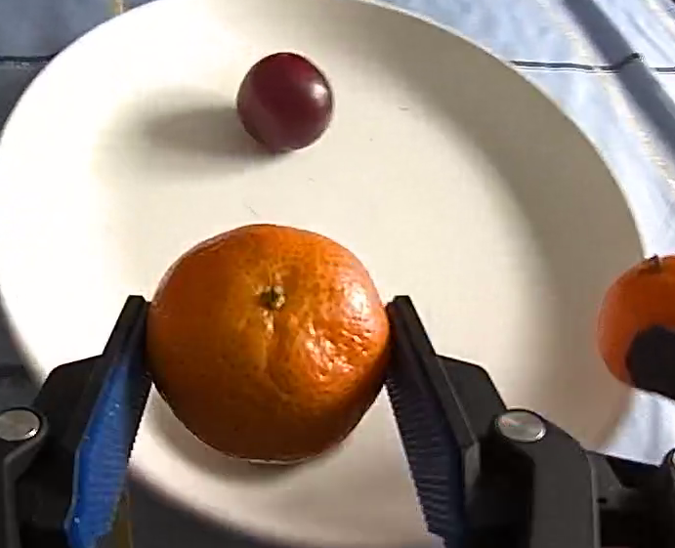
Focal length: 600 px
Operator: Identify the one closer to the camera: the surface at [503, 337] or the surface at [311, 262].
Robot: the surface at [311, 262]
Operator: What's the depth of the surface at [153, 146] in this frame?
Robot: about 232 mm
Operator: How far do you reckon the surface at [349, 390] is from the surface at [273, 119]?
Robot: about 152 mm
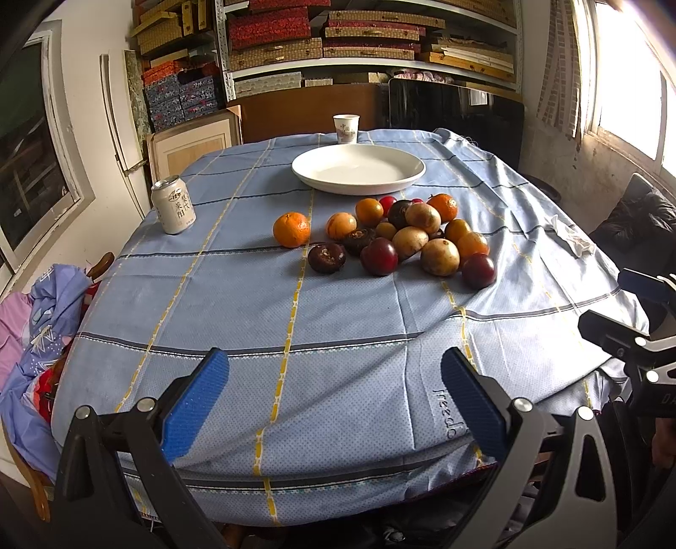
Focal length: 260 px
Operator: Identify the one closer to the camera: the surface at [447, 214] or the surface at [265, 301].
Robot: the surface at [265, 301]
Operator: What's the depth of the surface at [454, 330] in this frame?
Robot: about 198 mm
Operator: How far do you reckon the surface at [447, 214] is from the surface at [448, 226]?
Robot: about 17 mm
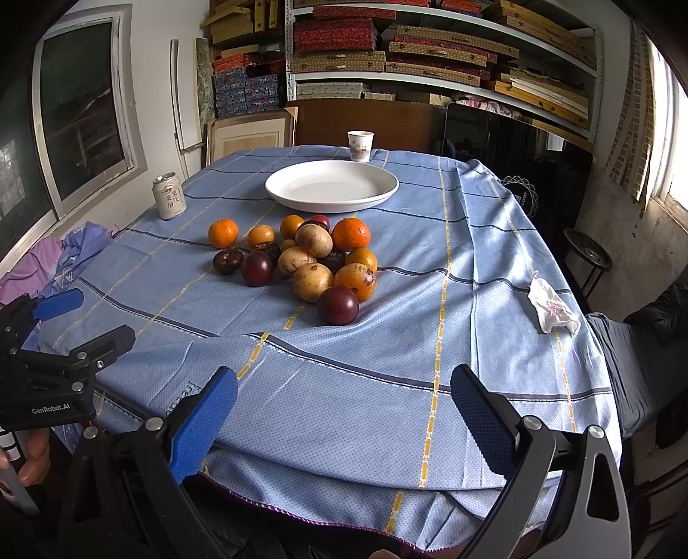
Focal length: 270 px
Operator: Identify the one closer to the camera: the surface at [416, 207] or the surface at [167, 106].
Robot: the surface at [416, 207]
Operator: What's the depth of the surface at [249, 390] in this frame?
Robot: about 186 mm
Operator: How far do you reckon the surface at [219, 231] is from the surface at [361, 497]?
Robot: about 364 mm
